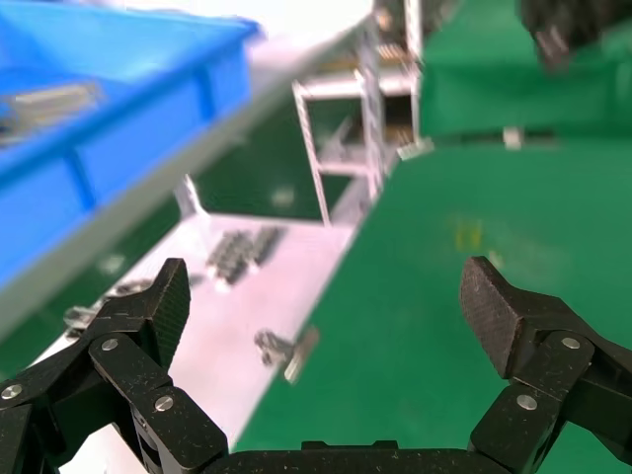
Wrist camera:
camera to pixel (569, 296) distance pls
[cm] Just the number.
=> 50
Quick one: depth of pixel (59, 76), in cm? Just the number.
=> 45
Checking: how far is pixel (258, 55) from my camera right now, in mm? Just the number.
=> 485
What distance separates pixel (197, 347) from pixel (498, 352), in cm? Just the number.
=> 58
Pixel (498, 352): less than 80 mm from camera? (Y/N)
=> N
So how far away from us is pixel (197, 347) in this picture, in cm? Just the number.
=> 64
